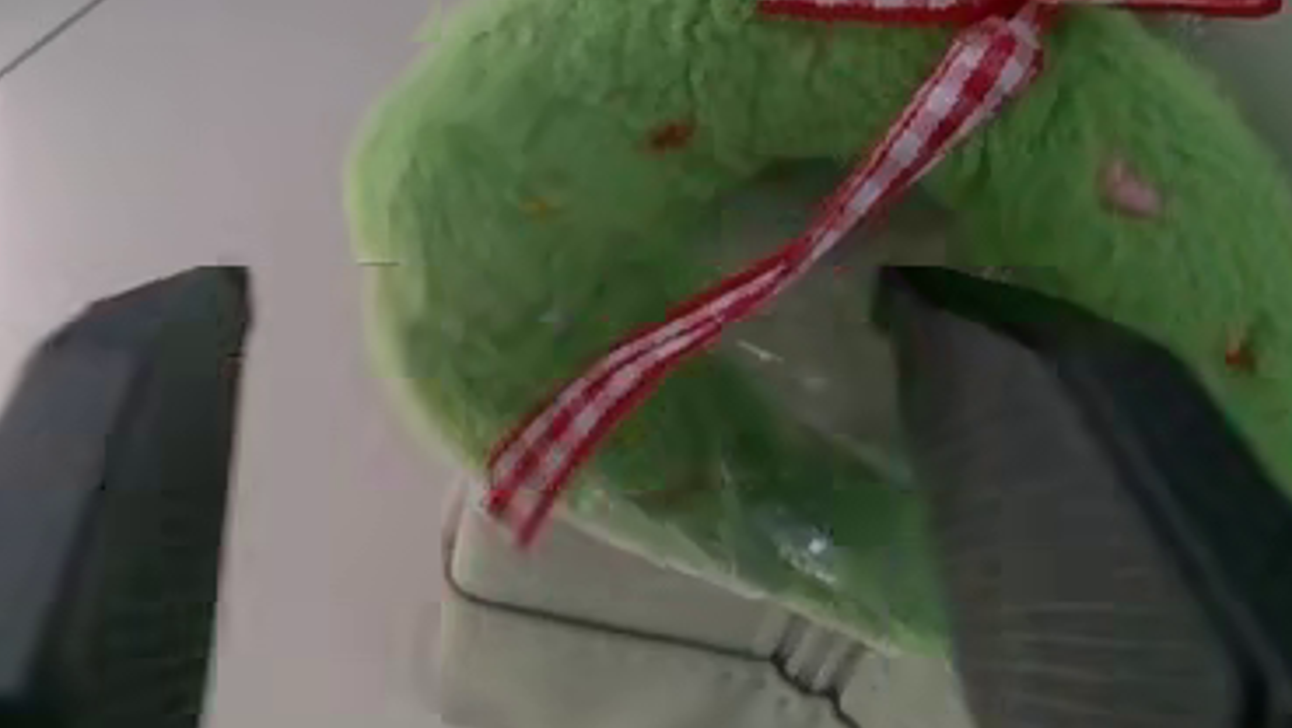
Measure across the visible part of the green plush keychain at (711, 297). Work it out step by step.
Actual size: about 6.9 cm
Edges: (390, 365), (1284, 176)
Size in pixels = sqrt((1284 - 390)^2 + (365 - 176)^2) = 914 px
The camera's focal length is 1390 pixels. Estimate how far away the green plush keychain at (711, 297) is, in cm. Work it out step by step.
Depth = focal length * actual size / size in pixels = 1390 * 6.9 / 914 = 10.5 cm
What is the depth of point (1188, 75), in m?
0.10
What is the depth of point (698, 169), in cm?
10.7
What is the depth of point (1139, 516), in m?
0.07
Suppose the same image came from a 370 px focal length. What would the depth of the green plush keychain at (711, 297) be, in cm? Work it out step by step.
Depth = focal length * actual size / size in pixels = 370 * 6.9 / 914 = 2.8 cm
